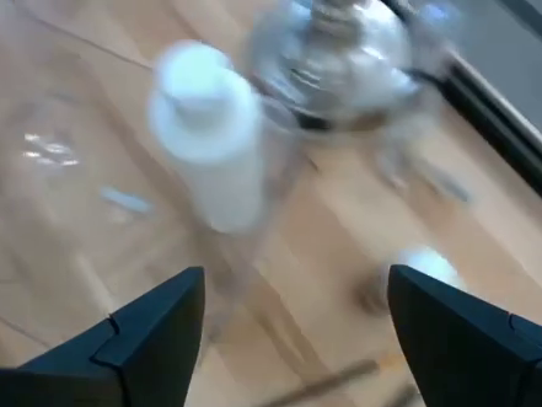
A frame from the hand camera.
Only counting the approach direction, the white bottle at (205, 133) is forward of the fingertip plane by 2.9 in.
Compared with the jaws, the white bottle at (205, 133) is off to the left.
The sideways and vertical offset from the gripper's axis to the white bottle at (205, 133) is 1.5 in to the left and 1.2 in up.
